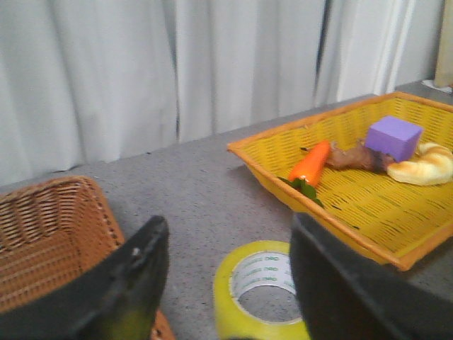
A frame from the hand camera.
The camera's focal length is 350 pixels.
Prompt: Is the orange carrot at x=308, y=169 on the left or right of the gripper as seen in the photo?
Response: Right

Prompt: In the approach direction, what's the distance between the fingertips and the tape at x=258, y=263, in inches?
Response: 8.2 in

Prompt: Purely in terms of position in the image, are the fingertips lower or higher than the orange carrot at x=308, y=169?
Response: Lower

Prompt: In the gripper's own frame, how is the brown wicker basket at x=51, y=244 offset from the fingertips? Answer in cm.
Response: Left: 20.3 cm, down: 17.2 cm, forward: 25.8 cm

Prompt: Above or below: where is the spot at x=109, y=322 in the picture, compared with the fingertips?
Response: Below

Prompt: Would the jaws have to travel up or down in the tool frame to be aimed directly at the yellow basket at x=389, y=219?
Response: Down

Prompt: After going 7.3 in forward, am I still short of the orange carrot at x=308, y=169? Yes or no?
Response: Yes

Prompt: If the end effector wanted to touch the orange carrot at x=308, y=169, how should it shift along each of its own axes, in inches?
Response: Right: 4.8 in, down: 4.7 in, forward: 14.1 in

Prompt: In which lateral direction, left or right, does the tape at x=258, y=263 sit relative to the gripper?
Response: Right

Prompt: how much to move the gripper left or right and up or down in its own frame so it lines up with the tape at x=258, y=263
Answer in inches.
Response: Right: 1.4 in, down: 6.5 in

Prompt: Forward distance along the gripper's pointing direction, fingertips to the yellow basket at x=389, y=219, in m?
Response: 0.299 m

